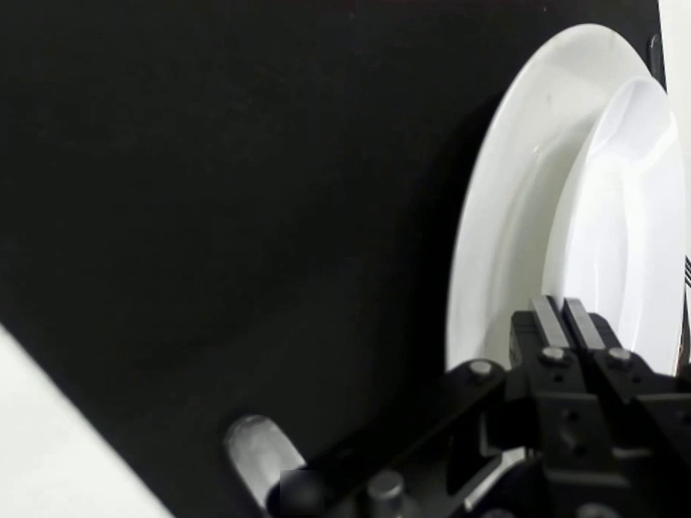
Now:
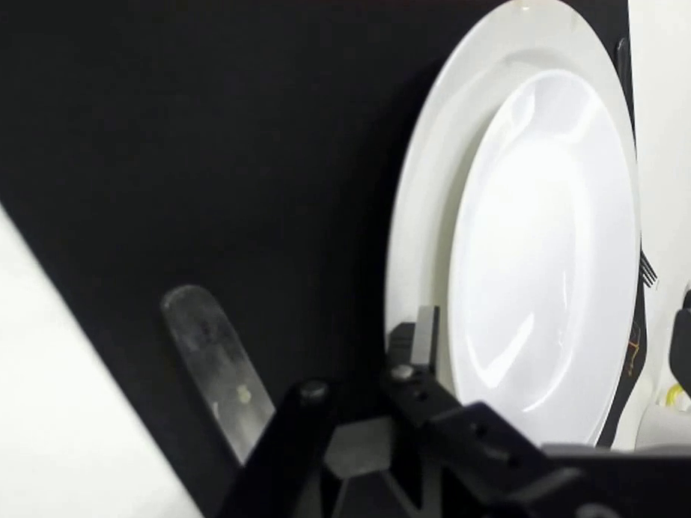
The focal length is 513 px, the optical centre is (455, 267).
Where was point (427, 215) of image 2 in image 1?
[480, 293]
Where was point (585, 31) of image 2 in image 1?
[623, 52]
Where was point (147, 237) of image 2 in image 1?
[203, 380]
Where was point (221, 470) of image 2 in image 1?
out of view
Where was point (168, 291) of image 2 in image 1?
[230, 427]
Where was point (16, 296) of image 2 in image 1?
[81, 476]
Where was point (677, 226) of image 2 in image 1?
out of view
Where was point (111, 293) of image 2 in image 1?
[174, 446]
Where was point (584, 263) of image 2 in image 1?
[629, 283]
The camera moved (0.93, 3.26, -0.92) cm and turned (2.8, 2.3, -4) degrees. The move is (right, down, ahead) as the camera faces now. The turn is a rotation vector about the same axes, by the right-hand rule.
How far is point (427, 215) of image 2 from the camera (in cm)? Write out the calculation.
Same point in image 1: (480, 293)
Lens distortion: small
With the camera's turn undone = (480, 293) rotated by (-2.8, -2.3, 4) degrees = (457, 319)
Disparity in y = 319 - 215 = 104 px
Pixels from centre = 319 - 267 = 52 px
Depth = (focal length * move down - pixels from centre * move ahead) / disparity = (513 * 3.26 - 52 * (-0.92)) / 104 = (1672.38 - (-47.84)) / 104 = 1720.22 / 104 = 16.5 cm
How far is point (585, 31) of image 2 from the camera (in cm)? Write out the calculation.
Same point in image 1: (623, 52)
Lens distortion: small
With the camera's turn undone = (623, 52) rotated by (-2.8, -2.3, 4) degrees = (611, 94)
Disparity in y = 94 - 31 = 63 px
Pixels from centre = 94 - 267 = -173 px
Depth = (focal length * move down - pixels from centre * move ahead) / disparity = (513 * 3.26 - (-173) * (-0.92)) / 63 = (1672.38 - 159.16) / 63 = 1513.22 / 63 = 24.0 cm
